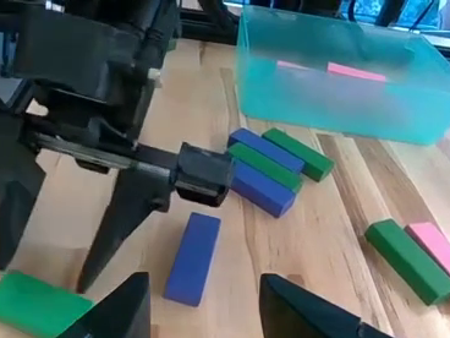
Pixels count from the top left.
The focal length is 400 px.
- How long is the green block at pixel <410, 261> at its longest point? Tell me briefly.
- Probably 7.5 cm.
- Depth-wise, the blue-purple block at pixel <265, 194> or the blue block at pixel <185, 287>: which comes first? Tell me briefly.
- The blue block is in front.
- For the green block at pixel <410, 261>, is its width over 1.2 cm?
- Yep
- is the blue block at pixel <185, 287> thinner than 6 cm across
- Yep
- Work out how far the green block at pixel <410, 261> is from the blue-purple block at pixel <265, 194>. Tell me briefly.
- ~12.3 cm
